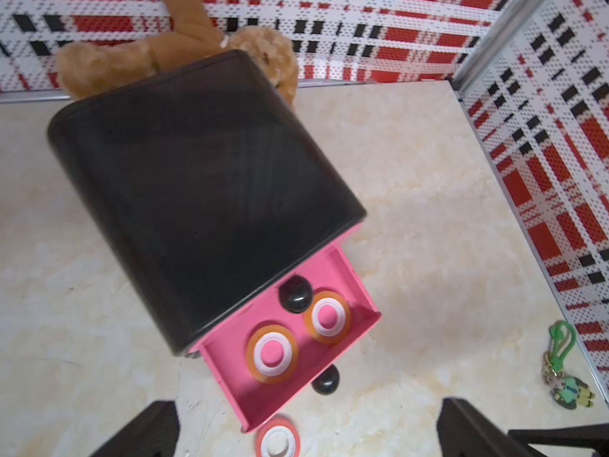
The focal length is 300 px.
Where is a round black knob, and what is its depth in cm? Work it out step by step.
Position in the image: (297, 291)
Edges: (283, 307), (308, 282)
Size in pixels = sqrt((308 - 283)**2 + (307 - 282)**2) = 35 px
Physical size ~ 2.8 cm
Depth = focal length * physical size / size in pixels = 300 * 2.8 / 35 = 24.0 cm
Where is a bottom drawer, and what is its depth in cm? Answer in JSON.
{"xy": [255, 397], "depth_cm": 28.4}
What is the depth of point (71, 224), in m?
0.366
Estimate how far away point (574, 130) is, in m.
0.507
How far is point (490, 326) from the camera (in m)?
0.473
